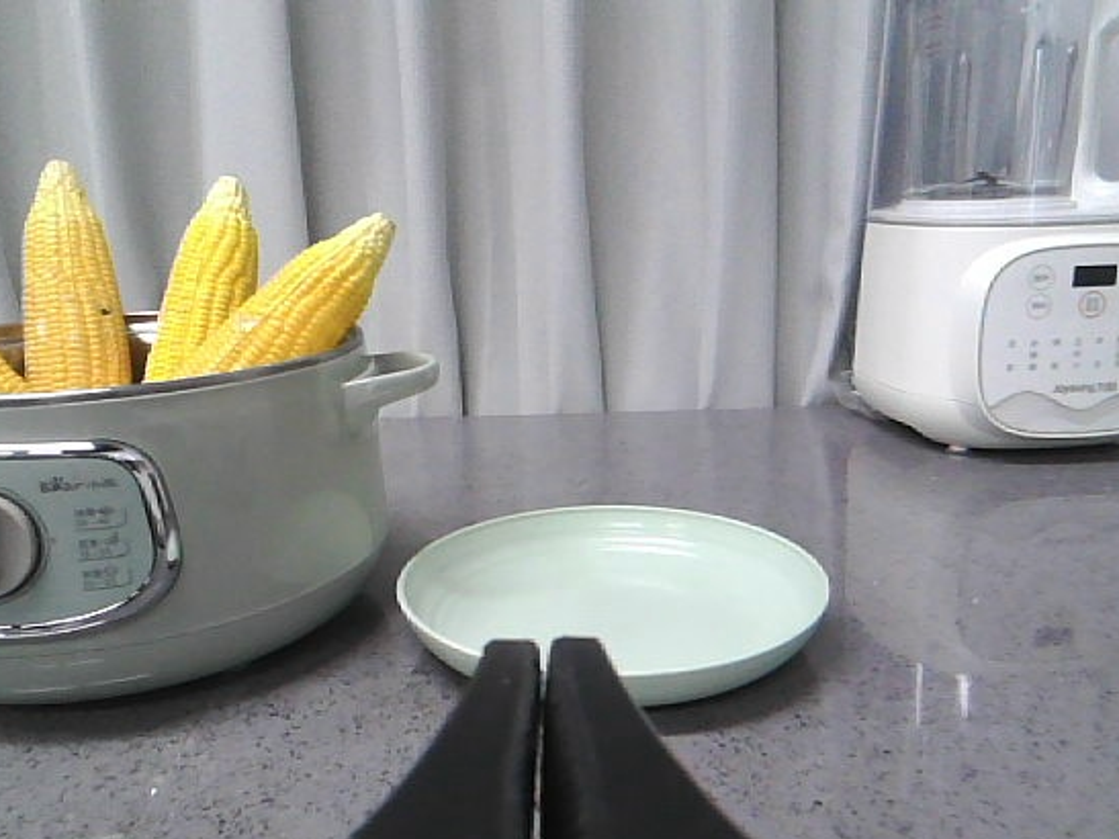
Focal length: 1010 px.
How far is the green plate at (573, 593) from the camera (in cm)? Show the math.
Physical span: about 19.2 cm
Edges: (405, 565), (813, 633)
Span in the image = sqrt((813 - 405)^2 + (633 - 565)^2) = 414 px
Depth = focal length * physical span / span in the image = 1010 * 19.2 / 414 = 46.8 cm
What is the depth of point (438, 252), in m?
0.874
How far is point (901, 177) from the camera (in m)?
0.822
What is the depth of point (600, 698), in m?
0.100
